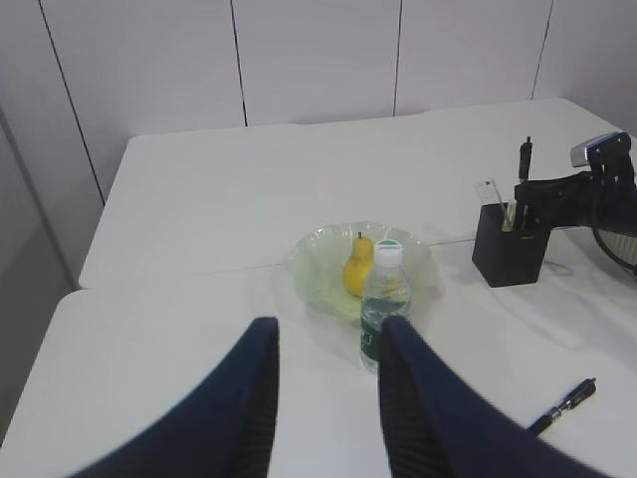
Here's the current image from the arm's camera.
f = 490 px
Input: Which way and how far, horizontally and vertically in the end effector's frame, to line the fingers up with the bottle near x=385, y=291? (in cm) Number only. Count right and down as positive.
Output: (6.9, 19.5)
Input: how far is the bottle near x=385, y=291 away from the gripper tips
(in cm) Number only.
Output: 43.3
